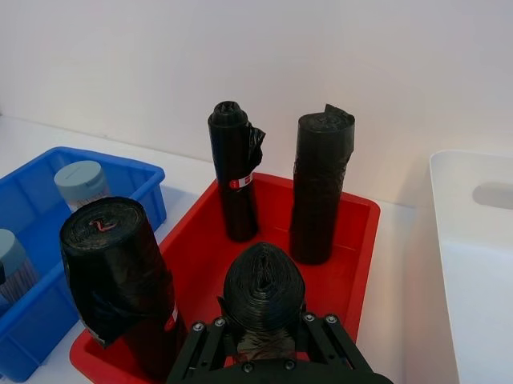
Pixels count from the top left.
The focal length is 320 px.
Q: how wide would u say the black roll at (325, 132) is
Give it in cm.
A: Approx. 4.2 cm.
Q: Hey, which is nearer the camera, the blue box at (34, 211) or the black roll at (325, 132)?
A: The black roll.
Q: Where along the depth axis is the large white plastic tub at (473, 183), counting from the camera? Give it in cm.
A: Approx. 32.1 cm.
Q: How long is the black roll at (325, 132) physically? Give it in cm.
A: Approx. 16.4 cm.
